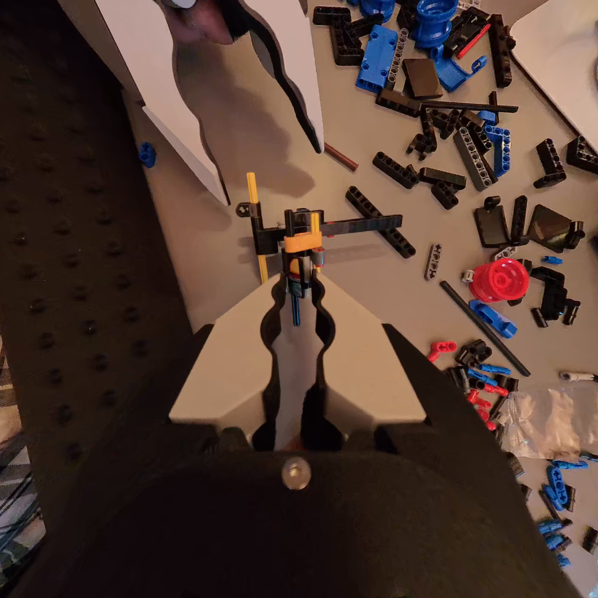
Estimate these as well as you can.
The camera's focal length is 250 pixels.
Seen from the camera, the spot at pixel (144, 14) lies at a depth of 11.0 cm.
When the spot at pixel (500, 433) and the spot at pixel (40, 257) are compared by distance to the camera, the closer is the spot at pixel (40, 257).
Along the viewing axis, the spot at pixel (589, 195) lies beyond the spot at pixel (266, 243) by 6.0 cm.
Of the spot at pixel (105, 30) and the spot at pixel (7, 494), the one with the larger depth is the spot at pixel (7, 494).
The distance from the spot at pixel (7, 494) to the spot at pixel (105, 30) is 29.1 cm.
The distance of the spot at pixel (266, 243) from the spot at pixel (144, 14) is about 11.3 cm.
